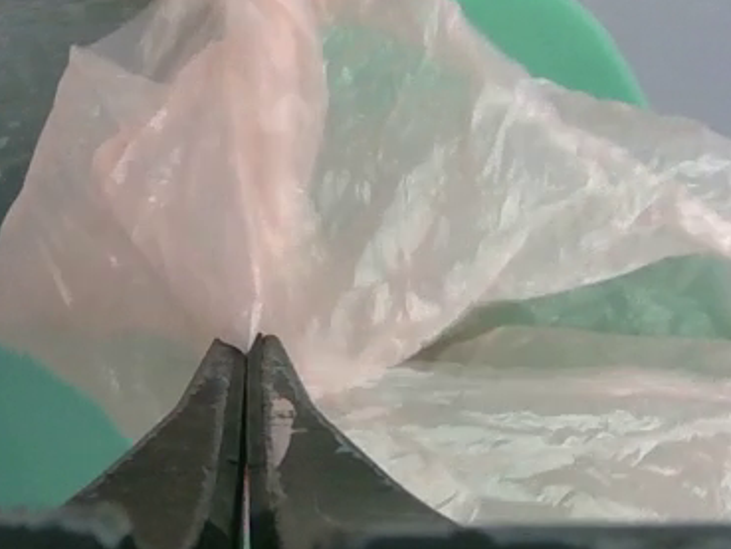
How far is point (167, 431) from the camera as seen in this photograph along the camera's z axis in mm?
99

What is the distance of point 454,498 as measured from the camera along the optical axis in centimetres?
18.6

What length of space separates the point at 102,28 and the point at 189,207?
0.372 metres

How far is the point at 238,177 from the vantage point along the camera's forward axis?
0.149 metres

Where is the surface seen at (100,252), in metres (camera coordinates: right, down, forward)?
(-0.052, -0.004, 0.163)

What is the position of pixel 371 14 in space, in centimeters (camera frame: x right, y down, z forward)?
(0.1, -5.3, 17.5)

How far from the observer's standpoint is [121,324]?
0.163 meters

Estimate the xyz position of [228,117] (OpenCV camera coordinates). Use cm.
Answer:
(-2.5, -2.8, 15.0)

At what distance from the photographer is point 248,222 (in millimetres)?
148

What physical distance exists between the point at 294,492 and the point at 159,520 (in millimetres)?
14

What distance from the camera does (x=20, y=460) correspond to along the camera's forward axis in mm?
328

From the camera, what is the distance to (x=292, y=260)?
6.10 inches

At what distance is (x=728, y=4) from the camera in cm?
78.3

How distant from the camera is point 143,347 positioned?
6.33 inches
